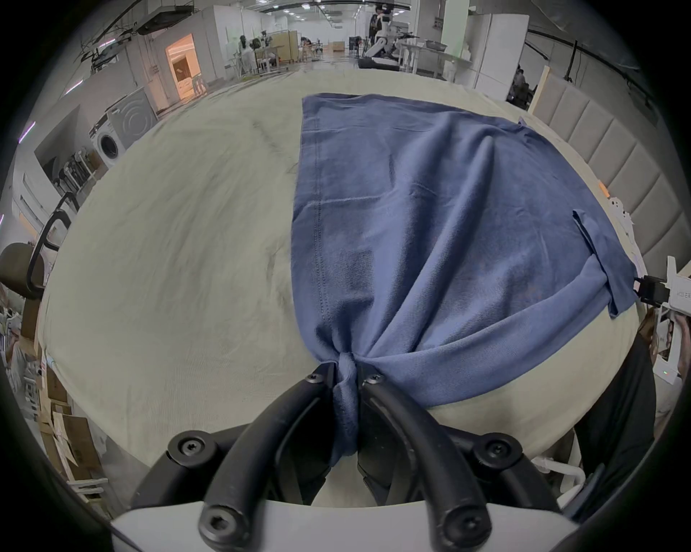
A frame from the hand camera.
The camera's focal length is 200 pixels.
1. depth check: the point at x=178, y=222 beyond the point at x=475, y=170? Write 1 for yes and 0 for no.
0
2. depth check: the point at x=238, y=247 beyond the point at x=190, y=174? Write 1 for yes and 0 for no.
0
3. I need the actual distance from the point at x=460, y=156 to the point at x=316, y=166, not the on-screen one. No need to be exact. Don't use digits.
one hundred seventy-one millimetres
